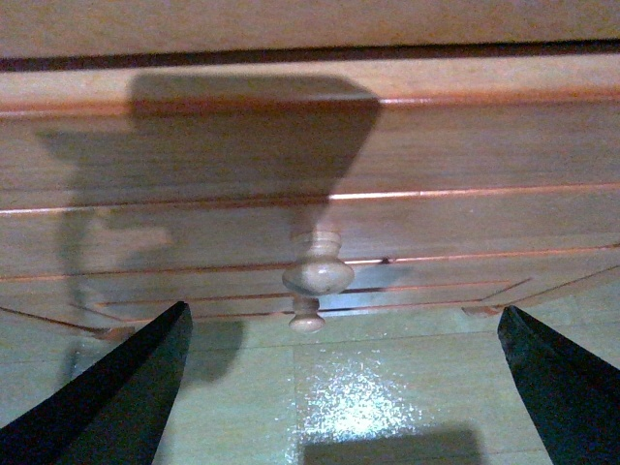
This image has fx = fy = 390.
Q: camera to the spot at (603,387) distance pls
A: Maybe 2.8 inches.
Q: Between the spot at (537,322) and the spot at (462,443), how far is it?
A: About 13.3 inches apart.
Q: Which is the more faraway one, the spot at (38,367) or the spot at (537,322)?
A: I think the spot at (38,367).
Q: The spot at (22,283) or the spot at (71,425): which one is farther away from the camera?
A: That's the spot at (22,283).
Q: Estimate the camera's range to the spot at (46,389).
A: Somewhere near 14.9 inches.
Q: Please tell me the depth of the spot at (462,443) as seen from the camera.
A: I'd estimate 14.4 inches.
